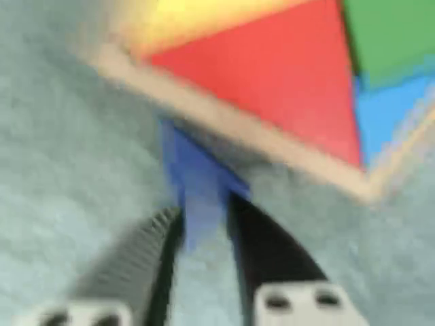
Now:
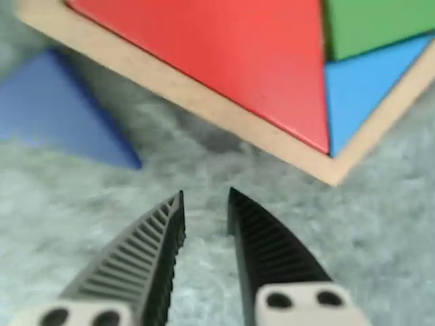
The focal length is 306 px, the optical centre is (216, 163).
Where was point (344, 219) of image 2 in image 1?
[384, 240]
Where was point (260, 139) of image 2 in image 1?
[294, 161]
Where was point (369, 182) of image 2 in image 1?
[408, 202]
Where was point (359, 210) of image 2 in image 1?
[399, 231]
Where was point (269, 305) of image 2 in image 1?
on the gripper
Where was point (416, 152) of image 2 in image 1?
out of view
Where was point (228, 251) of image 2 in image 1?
hidden
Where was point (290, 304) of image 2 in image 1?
on the gripper
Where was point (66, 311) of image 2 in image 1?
on the gripper
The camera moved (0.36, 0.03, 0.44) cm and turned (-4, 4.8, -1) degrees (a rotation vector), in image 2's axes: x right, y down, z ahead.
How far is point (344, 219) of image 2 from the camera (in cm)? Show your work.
Match in image 1: (384, 240)
Lens distortion: small
Without the rotation = (384, 240) rotated by (4, -4.8, 1) degrees = (349, 218)
Disparity in x = 349 − 344 = 5 px, too small to triangulate
Depth by eye ≈ 14.1 cm
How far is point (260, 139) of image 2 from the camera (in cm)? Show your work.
Match in image 1: (294, 161)
Lens distortion: small
Without the rotation = (294, 161) rotated by (4, -4.8, 1) degrees = (268, 141)
Disparity in x = 268 − 260 = 8 px, too small to triangulate
Depth by eye ≈ 11.2 cm
